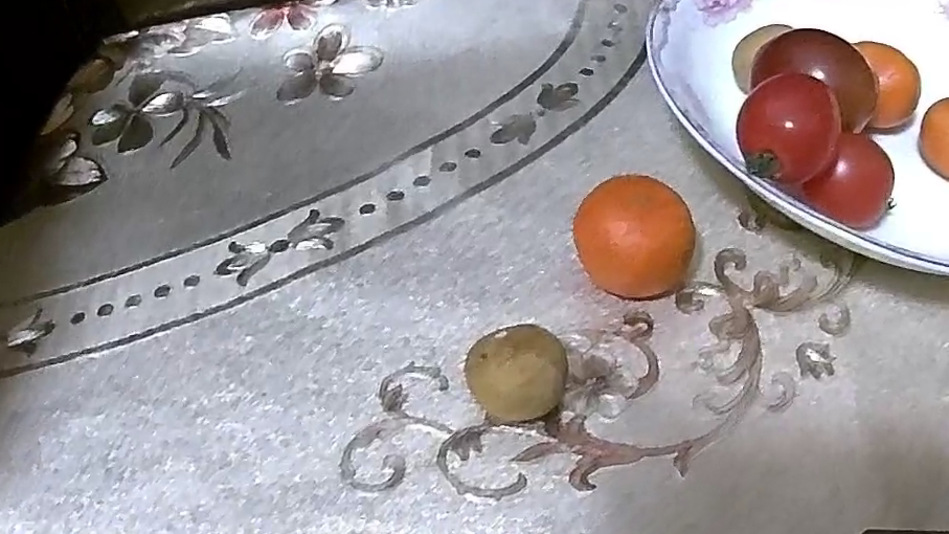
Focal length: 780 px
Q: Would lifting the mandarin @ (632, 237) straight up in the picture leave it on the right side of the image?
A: yes
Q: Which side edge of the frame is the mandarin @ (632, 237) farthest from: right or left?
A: left
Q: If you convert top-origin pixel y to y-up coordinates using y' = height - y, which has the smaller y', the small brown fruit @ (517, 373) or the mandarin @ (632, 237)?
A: the small brown fruit
